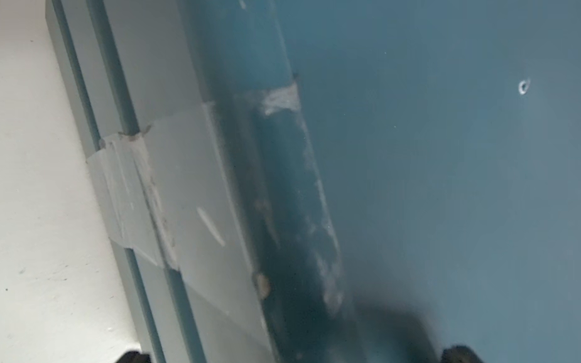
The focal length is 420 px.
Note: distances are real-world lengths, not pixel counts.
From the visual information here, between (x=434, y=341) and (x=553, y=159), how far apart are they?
0.073 meters

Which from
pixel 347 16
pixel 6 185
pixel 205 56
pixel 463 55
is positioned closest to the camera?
pixel 205 56

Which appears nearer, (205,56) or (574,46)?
(205,56)

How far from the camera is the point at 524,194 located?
0.413ft

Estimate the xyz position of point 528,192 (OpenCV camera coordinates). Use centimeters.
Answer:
(7.2, 0.3, 12.7)

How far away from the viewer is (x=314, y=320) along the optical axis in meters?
0.071

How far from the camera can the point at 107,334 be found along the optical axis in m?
0.277

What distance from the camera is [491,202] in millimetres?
117

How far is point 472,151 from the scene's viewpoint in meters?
0.113

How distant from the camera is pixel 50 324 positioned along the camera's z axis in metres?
0.261

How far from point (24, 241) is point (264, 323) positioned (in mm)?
235

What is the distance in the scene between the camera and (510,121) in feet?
0.403

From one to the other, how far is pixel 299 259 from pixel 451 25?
0.076m

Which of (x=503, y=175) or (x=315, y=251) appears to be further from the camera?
(x=503, y=175)

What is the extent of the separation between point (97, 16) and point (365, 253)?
91mm

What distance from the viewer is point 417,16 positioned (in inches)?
3.97

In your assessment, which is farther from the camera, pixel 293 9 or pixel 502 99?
pixel 502 99

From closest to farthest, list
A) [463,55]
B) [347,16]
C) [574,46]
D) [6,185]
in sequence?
[347,16] → [463,55] → [574,46] → [6,185]

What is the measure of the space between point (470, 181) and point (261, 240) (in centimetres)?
6.9

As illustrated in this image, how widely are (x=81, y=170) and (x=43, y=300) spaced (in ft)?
0.239

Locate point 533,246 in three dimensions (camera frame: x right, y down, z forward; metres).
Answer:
(0.073, 0.018, 0.128)

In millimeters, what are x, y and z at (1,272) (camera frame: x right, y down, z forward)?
(-162, 46, 248)

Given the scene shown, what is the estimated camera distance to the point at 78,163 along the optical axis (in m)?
0.266
